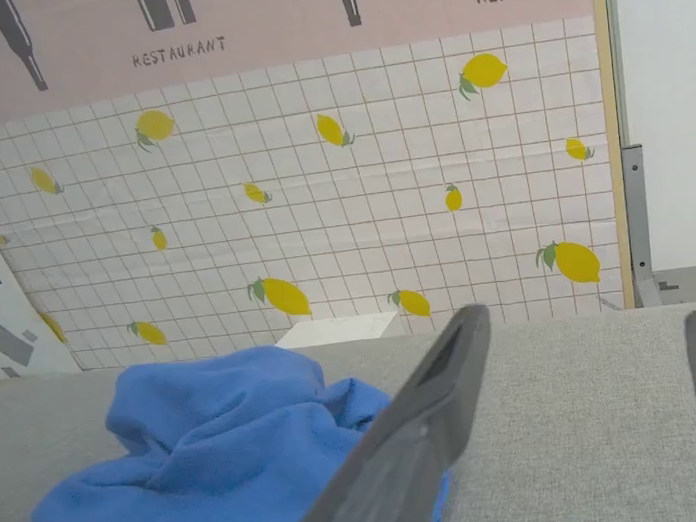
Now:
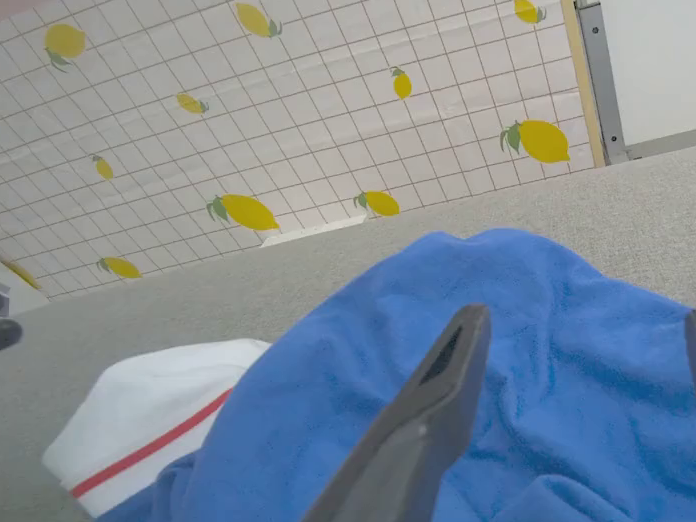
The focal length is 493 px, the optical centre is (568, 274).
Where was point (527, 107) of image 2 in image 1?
[565, 230]
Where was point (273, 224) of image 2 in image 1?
[306, 310]
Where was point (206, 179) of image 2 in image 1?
[253, 261]
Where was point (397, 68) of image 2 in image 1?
[452, 184]
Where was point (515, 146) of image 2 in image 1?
[549, 264]
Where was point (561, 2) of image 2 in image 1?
[608, 144]
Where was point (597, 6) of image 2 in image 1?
[638, 148]
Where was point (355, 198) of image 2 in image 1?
[389, 295]
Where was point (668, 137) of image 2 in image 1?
[694, 267]
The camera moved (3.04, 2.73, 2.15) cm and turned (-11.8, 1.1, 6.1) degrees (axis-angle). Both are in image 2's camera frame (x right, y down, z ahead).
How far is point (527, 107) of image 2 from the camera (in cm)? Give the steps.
In image 1: (565, 230)
Lens distortion: small
Without the rotation = (565, 230) rotated by (11.8, -1.1, -6.1) degrees = (545, 125)
Parallax in x = 545 − 527 = 18 px
Pixels from centre = 545 − 568 = -23 px
Depth = (focal length × move right − pixels from centre × move ahead) ÷ parallax = (493 × 3.04 − (-23) × 2.15) ÷ 18 = (1498.72 − (-49.45)) ÷ 18 = 1548.17 ÷ 18 = 86.0 cm
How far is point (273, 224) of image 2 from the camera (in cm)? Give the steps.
In image 1: (306, 310)
Lens distortion: small
Without the rotation = (306, 310) rotated by (11.8, -1.1, -6.1) degrees = (294, 237)
Parallax in x = 294 − 273 = 21 px
Pixels from centre = 294 − 568 = -274 px
Depth = (focal length × move right − pixels from centre × move ahead) ÷ parallax = (493 × 3.04 − (-274) × 2.15) ÷ 21 = (1498.72 − (-589.1)) ÷ 21 = 2087.82 ÷ 21 = 99.4 cm
